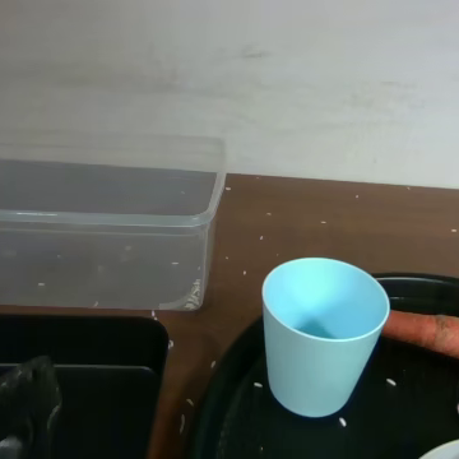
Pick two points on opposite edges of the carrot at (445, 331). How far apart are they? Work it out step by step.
Real size ~ 3.1 cm
Edge pixels: (440, 353), (450, 315)
Size in the image = sqrt((450 - 440)**2 + (353 - 315)**2) = 39 px
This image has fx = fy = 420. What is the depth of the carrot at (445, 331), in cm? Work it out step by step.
Distance from the camera = focal length * real size / size in the image = 420 * 3.1 / 39 = 33.4 cm
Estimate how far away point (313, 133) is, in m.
0.594
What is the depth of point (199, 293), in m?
0.353
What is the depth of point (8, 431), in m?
0.077
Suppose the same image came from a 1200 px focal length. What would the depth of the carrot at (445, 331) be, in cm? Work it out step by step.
Distance from the camera = focal length * real size / size in the image = 1200 * 3.1 / 39 = 95.4 cm
